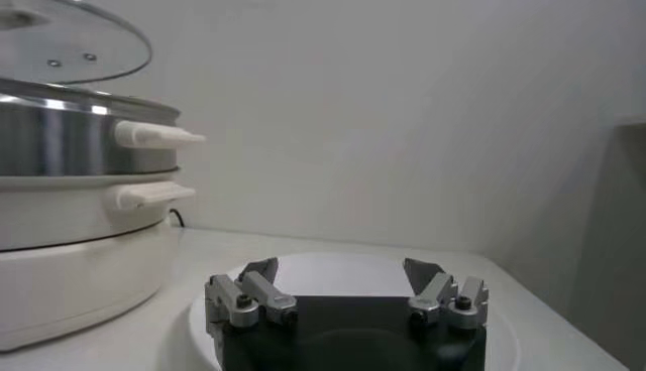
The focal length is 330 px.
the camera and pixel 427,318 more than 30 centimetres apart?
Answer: no
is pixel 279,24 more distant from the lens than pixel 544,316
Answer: yes
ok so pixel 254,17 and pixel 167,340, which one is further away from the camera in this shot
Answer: pixel 254,17
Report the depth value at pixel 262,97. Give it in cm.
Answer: 66.8 centimetres
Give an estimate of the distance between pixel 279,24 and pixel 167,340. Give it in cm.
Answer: 57.6 centimetres
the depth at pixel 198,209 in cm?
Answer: 70.2 centimetres
